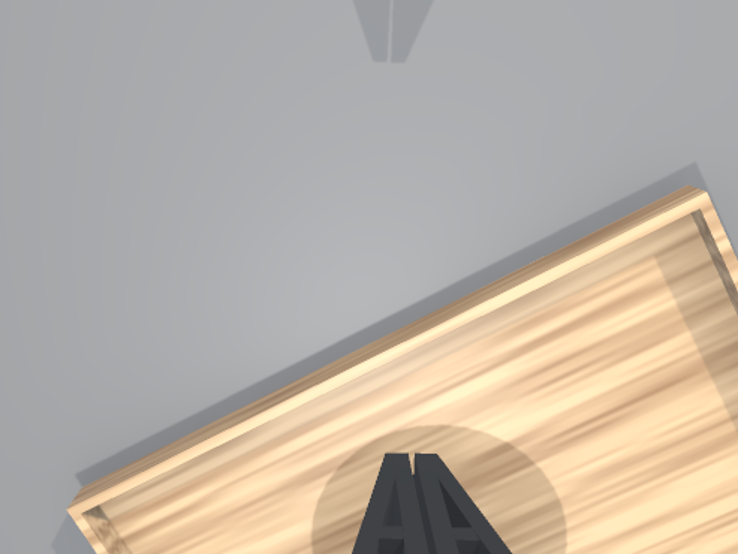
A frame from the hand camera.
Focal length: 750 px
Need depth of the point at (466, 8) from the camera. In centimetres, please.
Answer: It's roughly 21.1 centimetres from the lens.
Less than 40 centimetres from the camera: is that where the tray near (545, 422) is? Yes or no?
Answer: yes
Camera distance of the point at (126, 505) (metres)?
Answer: About 0.253 metres from the camera.
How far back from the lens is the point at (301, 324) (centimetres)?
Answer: The point at (301, 324) sits about 23.7 centimetres away.
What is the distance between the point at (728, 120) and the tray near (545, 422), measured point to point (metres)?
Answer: Estimated: 0.106 metres.
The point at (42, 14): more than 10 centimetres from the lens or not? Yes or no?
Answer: yes
